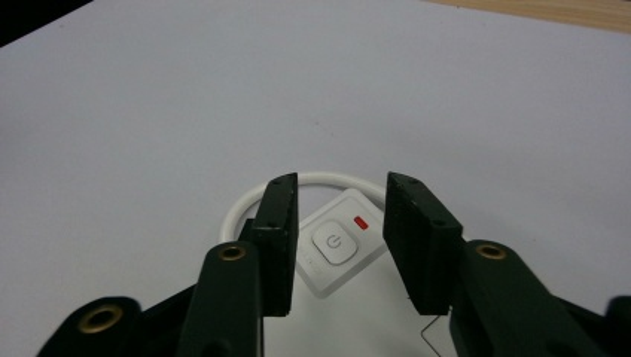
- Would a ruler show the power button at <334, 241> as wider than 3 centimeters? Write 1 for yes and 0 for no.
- 0
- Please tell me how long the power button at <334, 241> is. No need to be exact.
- approximately 2 centimeters
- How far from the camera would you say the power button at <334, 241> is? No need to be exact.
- approximately 13 centimeters
